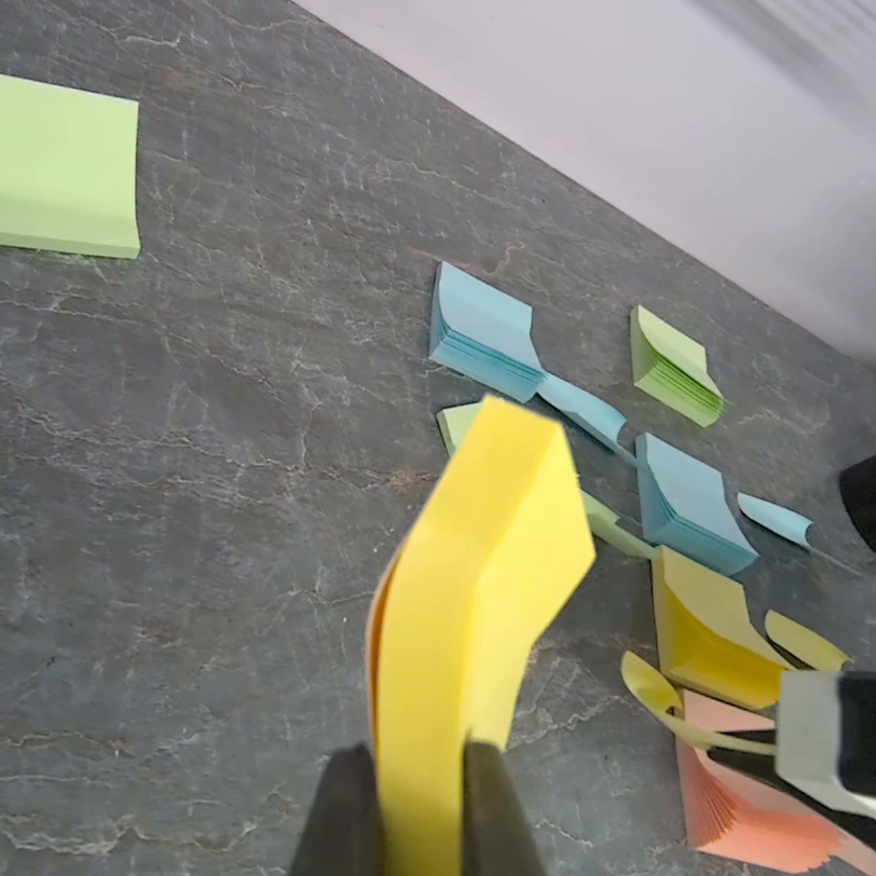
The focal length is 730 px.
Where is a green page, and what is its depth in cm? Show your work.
Position in the image: (50, 136)
Edge pixels: (49, 249), (59, 86)
Size in the image = √((59 − 49)² + (249 − 86)²) = 163 px
Actual size ≈ 7.7 cm
Distance = focal length × actual size ÷ size in the image = 730 × 7.7 ÷ 163 = 34.5 cm
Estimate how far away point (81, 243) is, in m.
0.362
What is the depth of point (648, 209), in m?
0.735
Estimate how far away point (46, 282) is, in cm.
35.0
